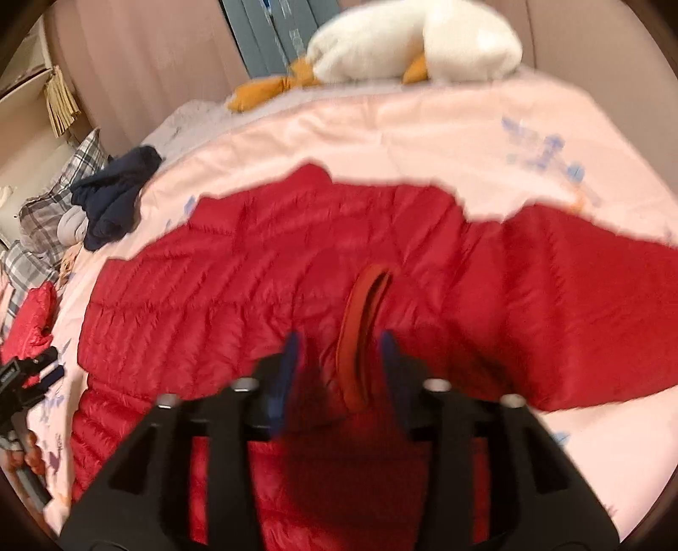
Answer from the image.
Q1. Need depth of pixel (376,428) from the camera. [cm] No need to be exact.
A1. 11

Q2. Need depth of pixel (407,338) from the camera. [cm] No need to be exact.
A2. 14

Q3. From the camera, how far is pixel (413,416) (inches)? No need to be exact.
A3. 3

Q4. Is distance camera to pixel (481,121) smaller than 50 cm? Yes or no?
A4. Yes

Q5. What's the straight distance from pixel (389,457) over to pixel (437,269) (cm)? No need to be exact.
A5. 11

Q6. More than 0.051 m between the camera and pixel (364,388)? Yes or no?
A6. Yes

